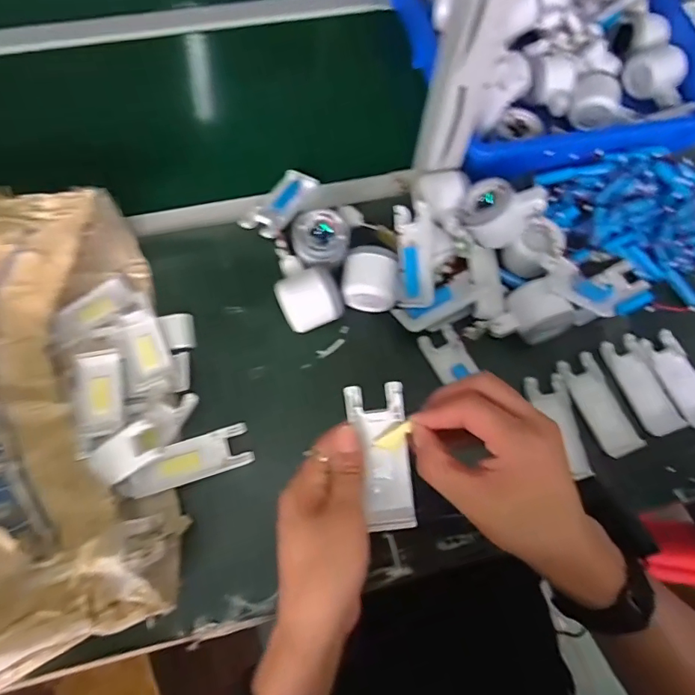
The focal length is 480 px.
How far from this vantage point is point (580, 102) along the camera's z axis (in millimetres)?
592

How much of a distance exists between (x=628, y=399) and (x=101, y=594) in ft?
1.712

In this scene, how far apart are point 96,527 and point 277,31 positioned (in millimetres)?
723

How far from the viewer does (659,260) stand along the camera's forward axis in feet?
1.826

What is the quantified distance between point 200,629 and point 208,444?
0.157 m

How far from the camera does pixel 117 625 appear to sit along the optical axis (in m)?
0.385

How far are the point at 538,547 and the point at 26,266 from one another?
46.9 centimetres

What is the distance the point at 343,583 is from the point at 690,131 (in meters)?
0.683

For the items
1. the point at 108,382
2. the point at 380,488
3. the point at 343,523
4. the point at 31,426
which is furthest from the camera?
the point at 108,382

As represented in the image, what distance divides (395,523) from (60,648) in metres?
0.264

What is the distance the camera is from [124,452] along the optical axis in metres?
0.437

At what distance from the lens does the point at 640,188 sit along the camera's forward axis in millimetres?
549

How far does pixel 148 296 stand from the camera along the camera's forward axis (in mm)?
517

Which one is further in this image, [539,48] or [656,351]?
[539,48]

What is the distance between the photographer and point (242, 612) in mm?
429

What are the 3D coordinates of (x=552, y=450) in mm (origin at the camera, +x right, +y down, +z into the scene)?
(128, 64, 298)

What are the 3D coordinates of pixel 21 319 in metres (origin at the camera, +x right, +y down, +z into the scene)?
(-0.300, -0.027, 0.447)

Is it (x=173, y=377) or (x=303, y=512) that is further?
(x=173, y=377)

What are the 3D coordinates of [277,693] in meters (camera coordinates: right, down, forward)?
(-0.040, 0.198, 0.285)

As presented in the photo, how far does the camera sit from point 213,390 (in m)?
0.496

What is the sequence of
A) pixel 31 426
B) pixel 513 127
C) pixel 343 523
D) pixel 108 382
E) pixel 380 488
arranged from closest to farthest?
pixel 343 523 < pixel 380 488 < pixel 31 426 < pixel 108 382 < pixel 513 127

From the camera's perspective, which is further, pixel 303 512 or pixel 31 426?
pixel 31 426

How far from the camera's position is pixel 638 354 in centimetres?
51.5
